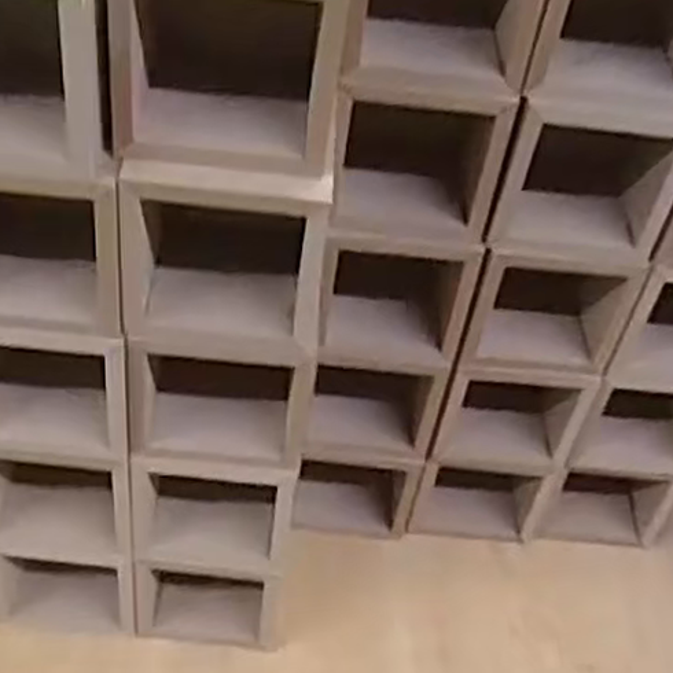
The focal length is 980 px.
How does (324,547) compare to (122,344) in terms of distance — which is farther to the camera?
(324,547)

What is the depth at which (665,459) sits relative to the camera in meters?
0.46

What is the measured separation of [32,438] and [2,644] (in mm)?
118

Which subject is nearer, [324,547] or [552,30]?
[552,30]

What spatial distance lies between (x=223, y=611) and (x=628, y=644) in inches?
7.42

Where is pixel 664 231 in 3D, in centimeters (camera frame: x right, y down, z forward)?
(11.9, -3.9, 36.0)

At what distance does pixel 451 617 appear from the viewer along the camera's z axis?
0.46 m

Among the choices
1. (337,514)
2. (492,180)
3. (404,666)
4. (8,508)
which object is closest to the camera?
(492,180)

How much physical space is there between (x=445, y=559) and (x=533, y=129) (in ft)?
0.76

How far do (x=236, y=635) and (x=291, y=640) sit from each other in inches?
0.98

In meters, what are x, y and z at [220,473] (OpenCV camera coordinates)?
(-0.043, 0.050, 0.359)

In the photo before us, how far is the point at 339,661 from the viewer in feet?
1.43

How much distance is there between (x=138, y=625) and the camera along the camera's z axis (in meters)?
0.43

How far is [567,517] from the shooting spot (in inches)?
19.80

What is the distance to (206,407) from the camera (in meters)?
0.37

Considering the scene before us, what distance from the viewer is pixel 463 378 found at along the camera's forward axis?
0.41 m

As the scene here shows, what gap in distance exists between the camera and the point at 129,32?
25.0 cm

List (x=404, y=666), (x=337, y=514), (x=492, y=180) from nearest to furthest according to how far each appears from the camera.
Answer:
(x=492, y=180)
(x=404, y=666)
(x=337, y=514)

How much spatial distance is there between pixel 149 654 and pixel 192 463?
0.12 meters

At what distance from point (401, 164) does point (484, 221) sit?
0.141ft

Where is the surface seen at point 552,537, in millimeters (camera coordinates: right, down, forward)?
(108, 100, 496)

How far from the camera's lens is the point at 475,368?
1.342ft
